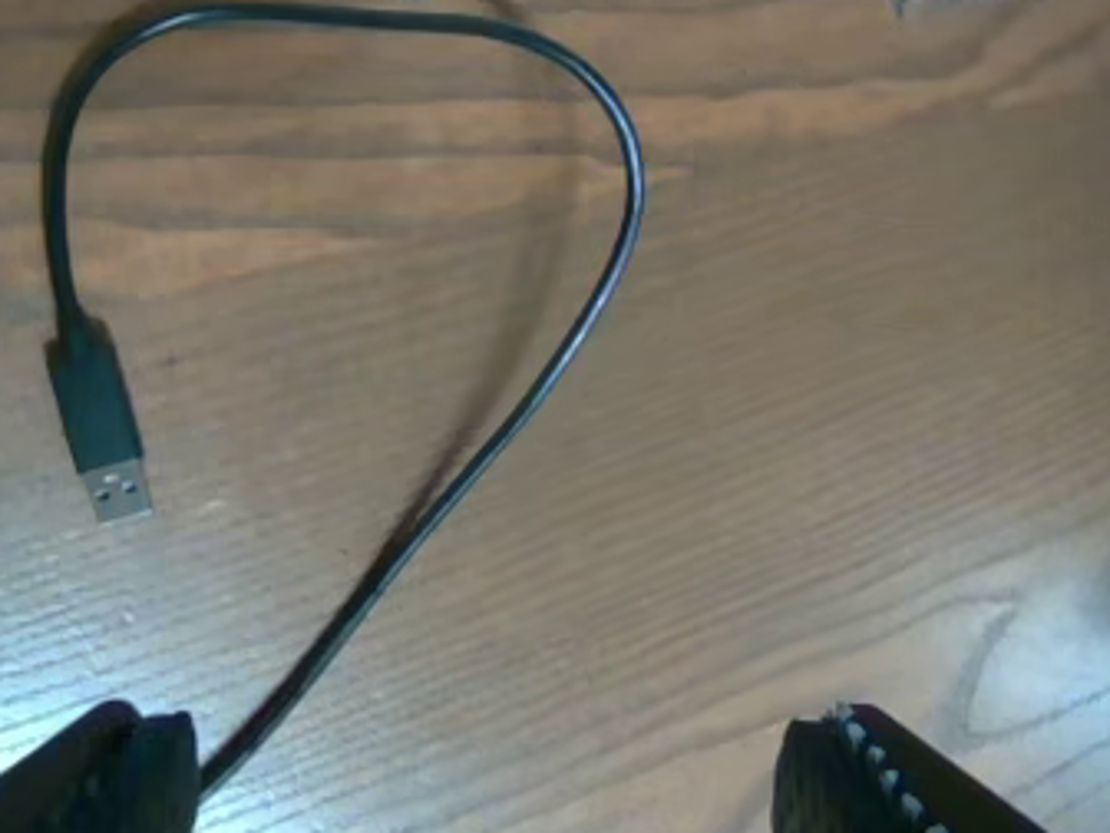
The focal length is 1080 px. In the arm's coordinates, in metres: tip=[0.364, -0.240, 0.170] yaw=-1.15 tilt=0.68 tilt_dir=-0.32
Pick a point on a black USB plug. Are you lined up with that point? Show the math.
Black USB plug: at (90, 385)
Going straight down, the gripper lands at: (123, 544)
Gap right in the picture: about -0.009 m
Gap up in the picture: about 0.037 m
Picture right, in the arm's axes = (cos(yaw), sin(yaw)) = (cos(-1.15), sin(-1.15)) = (0.408, -0.913)
Picture up, in the arm's axes = (-sin(yaw), cos(yaw)) = (0.913, 0.408)
Move = gap right * picture right + gap up * picture up = -0.009 * (0.408, -0.913) + 0.037 * (0.913, 0.408) = (0.030, 0.023) m
New position = tip + move = (0.364, -0.240) + (0.030, 0.023) = (0.394, -0.217) m
Length of the move = sqrt(0.030^2 + 0.023^2) = 0.038 m
Lined up (within 0.02 m)? 0.038 >= 0.02, so no
